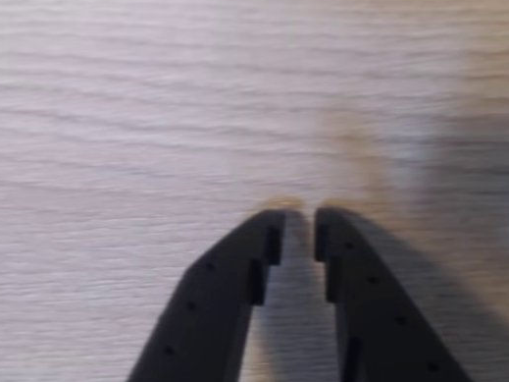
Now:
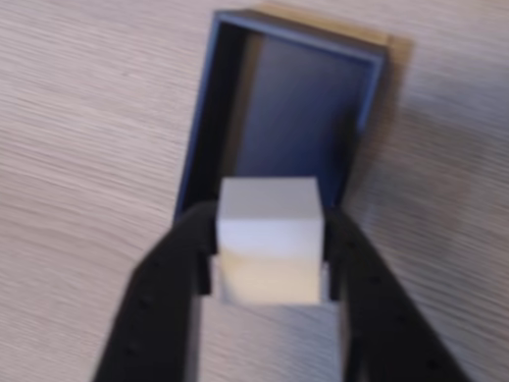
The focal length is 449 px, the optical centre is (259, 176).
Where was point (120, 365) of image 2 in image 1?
on the gripper
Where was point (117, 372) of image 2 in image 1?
on the gripper
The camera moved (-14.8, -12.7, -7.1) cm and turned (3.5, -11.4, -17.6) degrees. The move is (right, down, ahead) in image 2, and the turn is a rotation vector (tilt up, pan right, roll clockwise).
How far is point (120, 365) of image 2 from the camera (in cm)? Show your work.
In image 1: it moves with the camera, so can't triangulate
Estimated depth ~ 6.9 cm
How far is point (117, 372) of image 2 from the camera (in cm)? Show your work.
In image 1: it moves with the camera, so can't triangulate
Estimated depth ~ 6.8 cm
